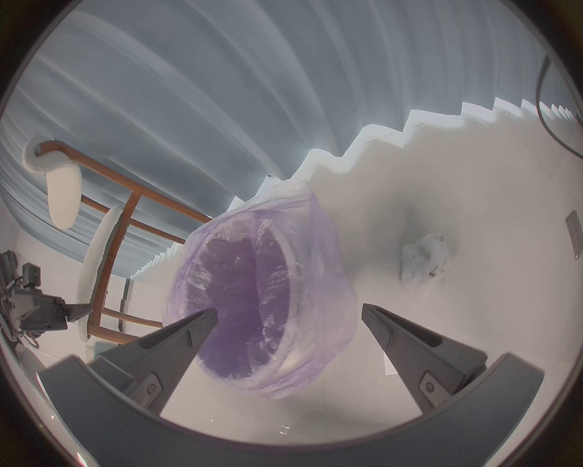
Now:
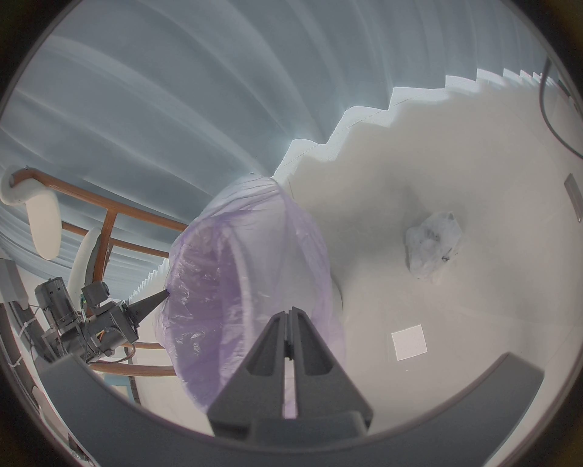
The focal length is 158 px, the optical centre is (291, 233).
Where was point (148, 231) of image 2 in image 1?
[164, 216]
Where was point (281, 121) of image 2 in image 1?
[302, 130]
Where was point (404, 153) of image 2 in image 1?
[412, 174]
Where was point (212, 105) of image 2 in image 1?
[242, 110]
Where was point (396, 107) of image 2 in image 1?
[411, 129]
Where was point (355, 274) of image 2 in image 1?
[352, 279]
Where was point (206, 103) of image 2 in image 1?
[237, 108]
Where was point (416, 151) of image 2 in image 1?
[423, 174]
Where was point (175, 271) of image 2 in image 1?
[197, 257]
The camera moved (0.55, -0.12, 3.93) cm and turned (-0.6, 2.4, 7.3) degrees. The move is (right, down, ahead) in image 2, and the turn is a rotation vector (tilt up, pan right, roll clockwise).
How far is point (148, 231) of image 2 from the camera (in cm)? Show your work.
Match in image 1: (164, 216)
Lens distortion: too large to triangulate
Estimated depth ~ 55.2 cm
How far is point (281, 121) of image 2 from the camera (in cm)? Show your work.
Match in image 1: (302, 130)
Lens distortion: too large to triangulate
Estimated depth ~ 41.0 cm
